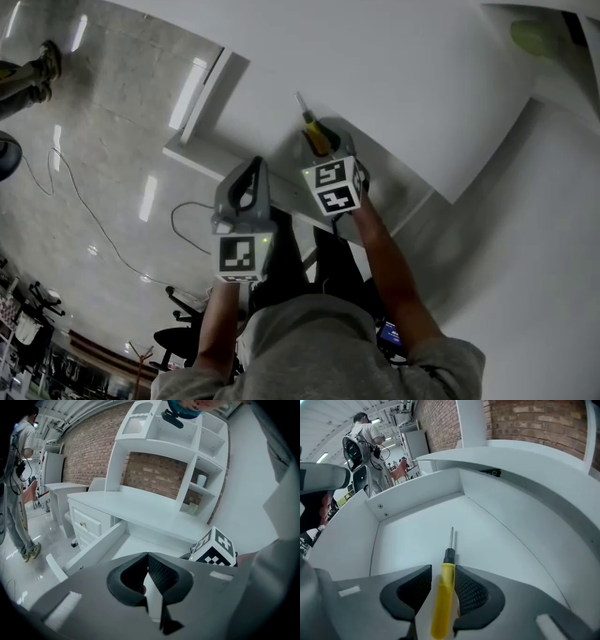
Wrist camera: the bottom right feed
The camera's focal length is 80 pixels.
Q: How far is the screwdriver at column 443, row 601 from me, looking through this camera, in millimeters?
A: Roughly 82 millimeters.
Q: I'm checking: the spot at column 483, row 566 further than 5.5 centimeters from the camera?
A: yep
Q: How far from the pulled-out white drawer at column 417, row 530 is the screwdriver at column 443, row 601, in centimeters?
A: It's about 14.4 centimeters.
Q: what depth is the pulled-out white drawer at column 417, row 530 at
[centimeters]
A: Maybe 18.0 centimeters.
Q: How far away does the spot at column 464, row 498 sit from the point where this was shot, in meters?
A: Depth: 0.252 meters.
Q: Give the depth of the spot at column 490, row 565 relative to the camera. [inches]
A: The depth is 4.4 inches.
